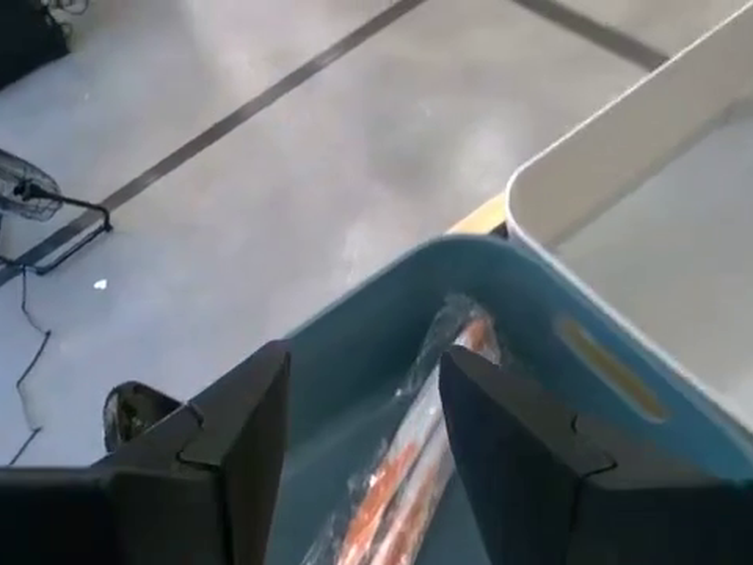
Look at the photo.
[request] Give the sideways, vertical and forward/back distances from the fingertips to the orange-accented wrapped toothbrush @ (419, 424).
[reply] 3.0 cm right, 6.8 cm down, 7.8 cm forward.
